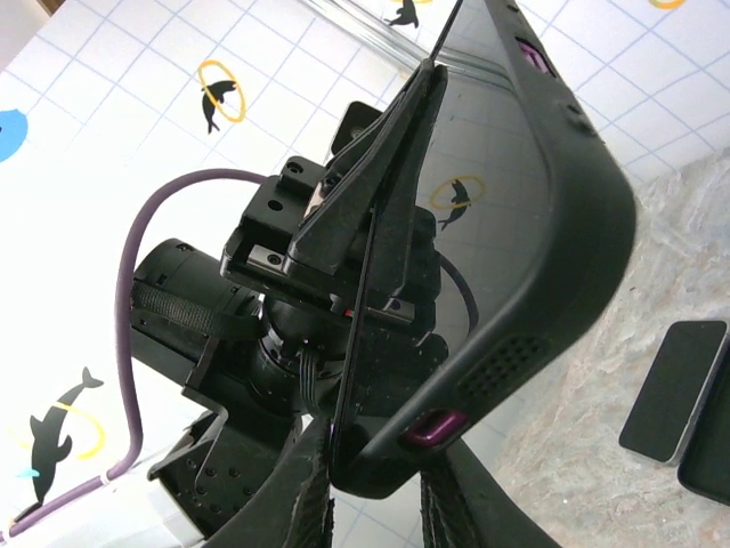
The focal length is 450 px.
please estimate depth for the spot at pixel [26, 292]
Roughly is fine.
65 cm
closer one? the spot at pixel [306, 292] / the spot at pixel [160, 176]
The spot at pixel [306, 292]
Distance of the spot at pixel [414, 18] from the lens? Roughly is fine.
70 cm
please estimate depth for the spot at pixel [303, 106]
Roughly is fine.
74 cm
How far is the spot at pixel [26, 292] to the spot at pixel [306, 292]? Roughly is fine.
66 cm
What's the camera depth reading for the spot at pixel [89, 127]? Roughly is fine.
69 cm
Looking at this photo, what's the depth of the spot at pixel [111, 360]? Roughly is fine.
66 cm
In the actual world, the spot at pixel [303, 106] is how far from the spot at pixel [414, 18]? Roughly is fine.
22 cm
